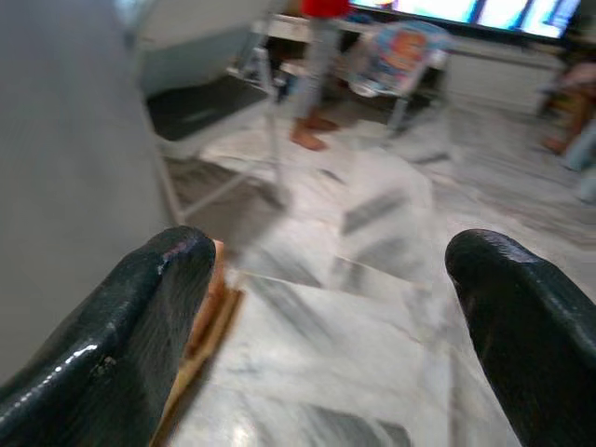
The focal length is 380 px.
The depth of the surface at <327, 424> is 0.783 m.
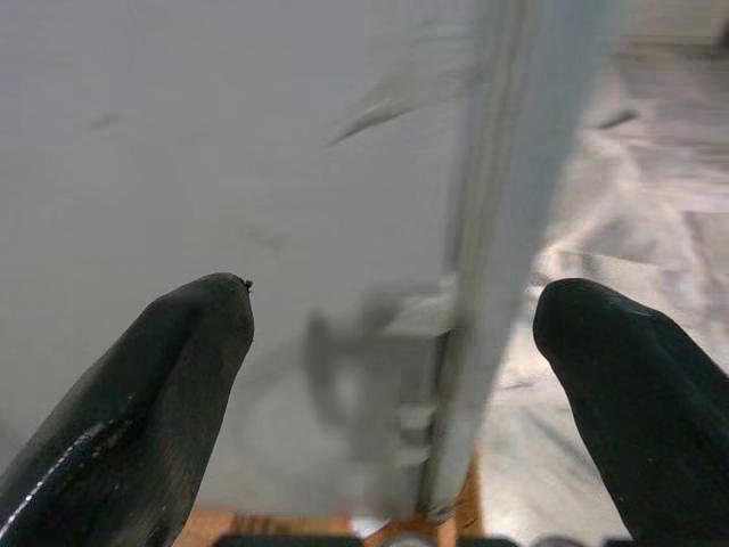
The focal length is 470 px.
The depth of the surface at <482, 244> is 0.205 m.
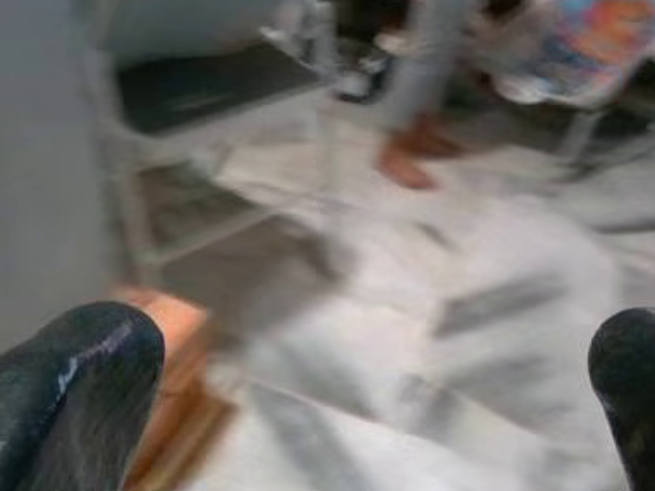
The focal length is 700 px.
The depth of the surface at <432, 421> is 1.062 m.
